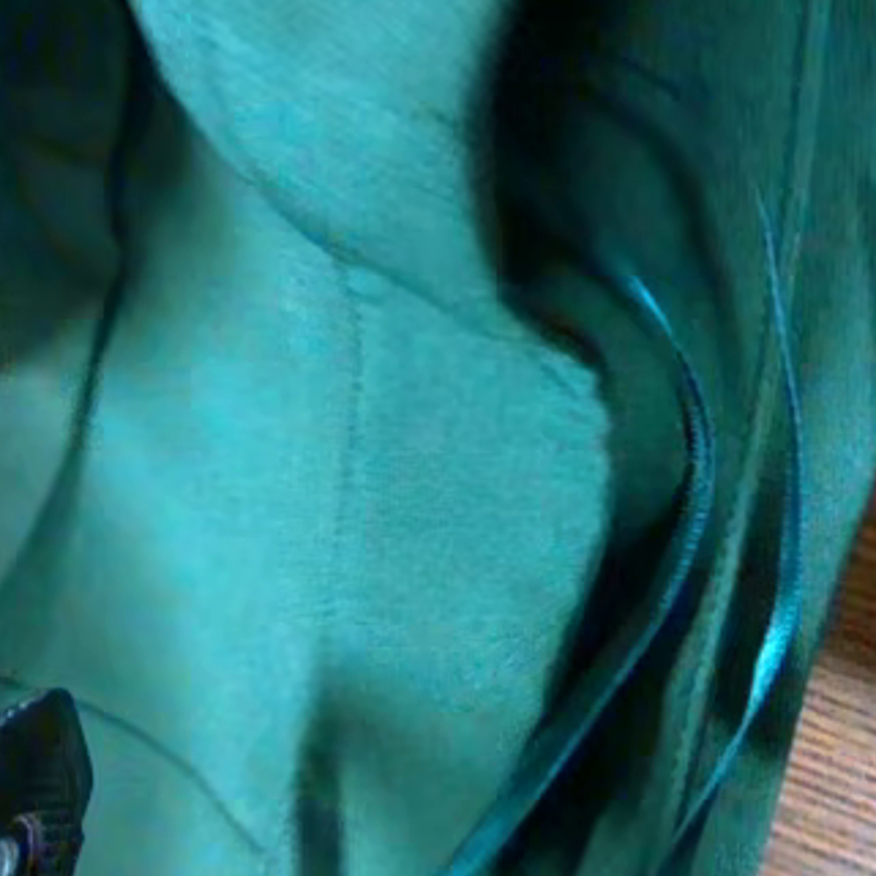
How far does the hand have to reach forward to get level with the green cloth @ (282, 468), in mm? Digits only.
41
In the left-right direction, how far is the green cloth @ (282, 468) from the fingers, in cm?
left: 3.6
